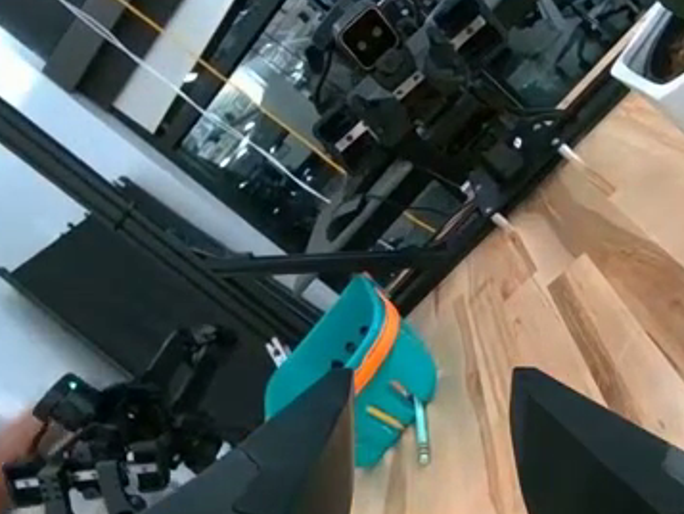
**Question:** How far back from the lens is point x=190, y=204? Use m.
**Answer:** 4.0

**Question:** point x=75, y=37 or point x=397, y=211 nearer to camera
**Answer:** point x=397, y=211

**Question:** If I'm looking through this camera, how far away is point x=587, y=223? Use m.
**Answer:** 0.5

**Question:** From the camera's viewpoint, is point x=278, y=68 closer in than point x=669, y=405? Yes or no?
**Answer:** No.

**Question:** Measure point x=669, y=405 to point x=75, y=37, straight line. Use m.
**Answer:** 4.1

**Question:** How far is point x=278, y=68 from point x=85, y=240? Use m.
**Answer:** 1.5

